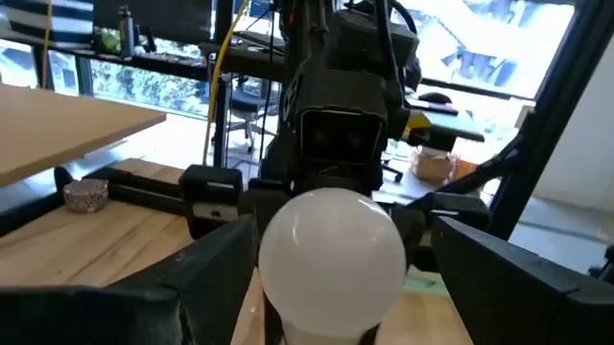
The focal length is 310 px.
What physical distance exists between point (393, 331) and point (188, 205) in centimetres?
34.8

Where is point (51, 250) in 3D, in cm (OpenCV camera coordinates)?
(-36.2, 10.5, 43.0)

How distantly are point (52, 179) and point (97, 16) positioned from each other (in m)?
1.806

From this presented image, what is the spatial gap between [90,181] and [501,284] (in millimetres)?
633

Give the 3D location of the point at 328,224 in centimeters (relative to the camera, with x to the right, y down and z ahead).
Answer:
(0.7, 1.8, 11.1)

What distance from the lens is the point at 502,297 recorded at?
71mm

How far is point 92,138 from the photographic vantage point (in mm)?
633

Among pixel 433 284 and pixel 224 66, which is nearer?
pixel 433 284

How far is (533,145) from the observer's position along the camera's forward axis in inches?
17.58

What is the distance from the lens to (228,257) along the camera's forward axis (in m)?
0.081

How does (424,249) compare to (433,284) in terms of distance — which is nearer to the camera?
(424,249)

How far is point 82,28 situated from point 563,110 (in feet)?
7.626

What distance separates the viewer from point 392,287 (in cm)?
11.3

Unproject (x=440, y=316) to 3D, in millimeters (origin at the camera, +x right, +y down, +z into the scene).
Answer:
(192, 207, 452)

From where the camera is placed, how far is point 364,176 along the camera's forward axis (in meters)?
0.201

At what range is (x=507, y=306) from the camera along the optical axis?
0.227 ft

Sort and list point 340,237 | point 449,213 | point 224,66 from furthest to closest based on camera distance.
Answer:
point 224,66
point 449,213
point 340,237

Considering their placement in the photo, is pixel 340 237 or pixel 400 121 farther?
pixel 400 121

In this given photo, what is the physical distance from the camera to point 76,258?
425mm

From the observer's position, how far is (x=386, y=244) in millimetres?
113

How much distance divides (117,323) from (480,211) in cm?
19.6

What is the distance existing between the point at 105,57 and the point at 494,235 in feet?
6.745

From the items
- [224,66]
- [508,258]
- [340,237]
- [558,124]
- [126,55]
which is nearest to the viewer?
[508,258]
